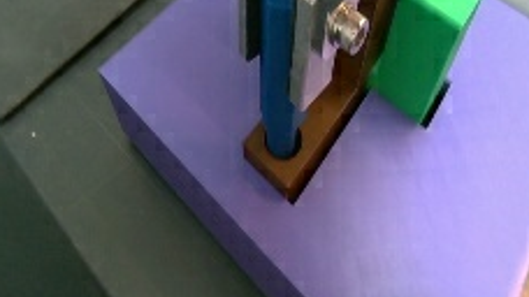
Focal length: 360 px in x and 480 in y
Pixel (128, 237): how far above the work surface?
0.0 cm
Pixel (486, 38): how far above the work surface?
5.5 cm
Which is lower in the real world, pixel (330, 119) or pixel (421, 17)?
pixel (330, 119)
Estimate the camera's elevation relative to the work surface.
21.7 cm
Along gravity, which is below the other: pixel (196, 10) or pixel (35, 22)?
pixel (35, 22)
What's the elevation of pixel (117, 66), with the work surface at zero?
5.4 cm
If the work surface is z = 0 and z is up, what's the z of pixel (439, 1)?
10.9 cm
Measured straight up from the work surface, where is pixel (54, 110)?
0.0 cm
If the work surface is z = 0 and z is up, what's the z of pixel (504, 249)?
5.4 cm
